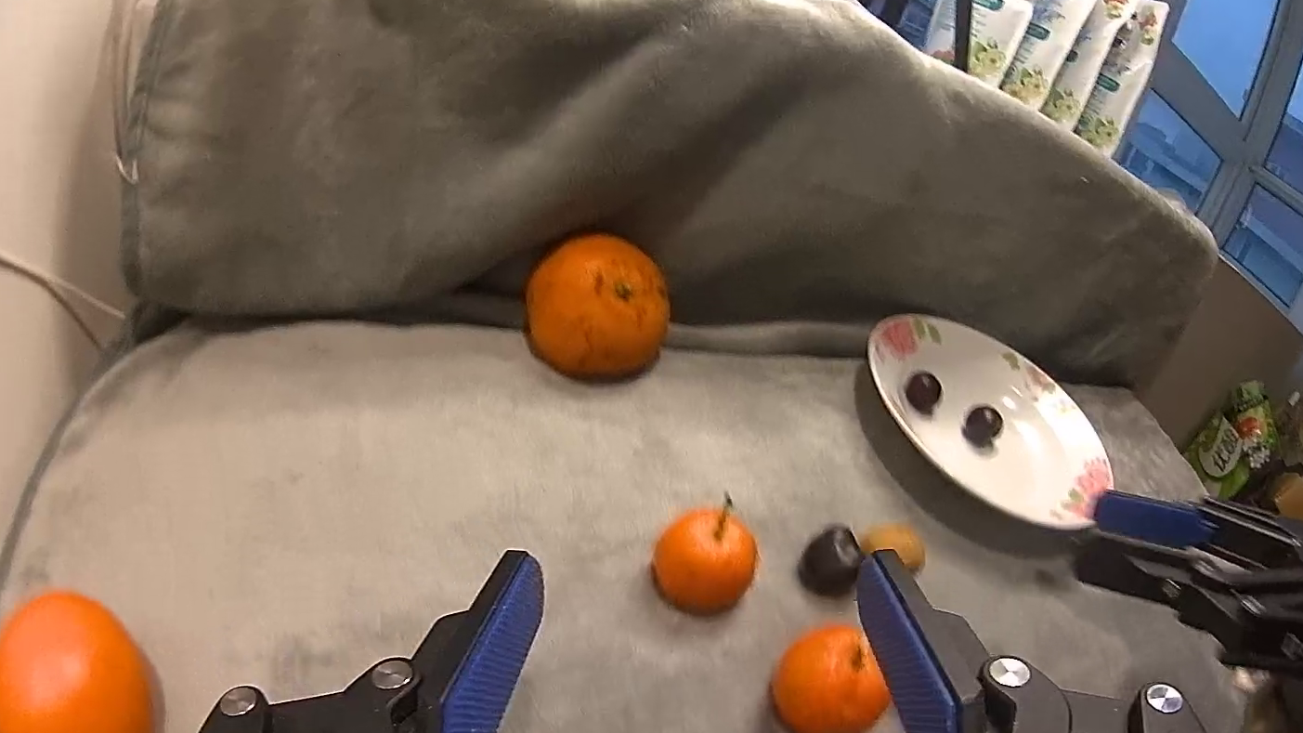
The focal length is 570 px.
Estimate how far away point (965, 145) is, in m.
0.272
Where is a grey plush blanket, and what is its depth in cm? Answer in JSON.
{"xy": [369, 125], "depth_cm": 20.4}
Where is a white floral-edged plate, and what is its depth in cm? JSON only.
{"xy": [1045, 469], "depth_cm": 31.1}
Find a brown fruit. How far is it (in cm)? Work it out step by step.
Location: (596, 297)
Edge pixels: (526, 306), (669, 306)
Size in pixels = 669 − 526 = 143 px
Actual size ≈ 6.9 cm
Distance = focal length × actual size ÷ size in pixels = 570 × 6.9 ÷ 143 = 27.5 cm
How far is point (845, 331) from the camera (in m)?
0.362
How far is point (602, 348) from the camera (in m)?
0.260
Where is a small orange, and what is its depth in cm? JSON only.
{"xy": [828, 687], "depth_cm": 16.1}
